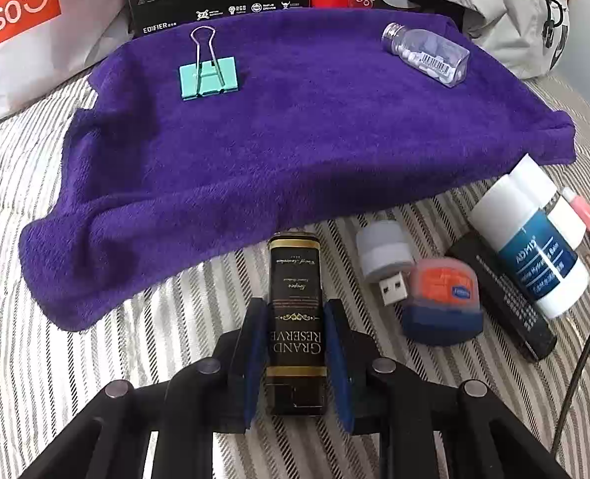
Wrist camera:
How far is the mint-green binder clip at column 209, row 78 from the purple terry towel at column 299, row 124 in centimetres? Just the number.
7.9
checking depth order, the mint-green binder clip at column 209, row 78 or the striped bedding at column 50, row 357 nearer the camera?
striped bedding
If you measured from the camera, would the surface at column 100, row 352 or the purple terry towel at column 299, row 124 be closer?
surface at column 100, row 352
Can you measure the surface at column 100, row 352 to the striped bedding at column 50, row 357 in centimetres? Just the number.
3.4
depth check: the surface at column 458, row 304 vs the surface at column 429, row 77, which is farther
surface at column 429, row 77
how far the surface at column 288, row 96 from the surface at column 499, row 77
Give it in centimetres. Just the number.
19.9
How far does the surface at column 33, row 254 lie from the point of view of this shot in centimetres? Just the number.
8.9
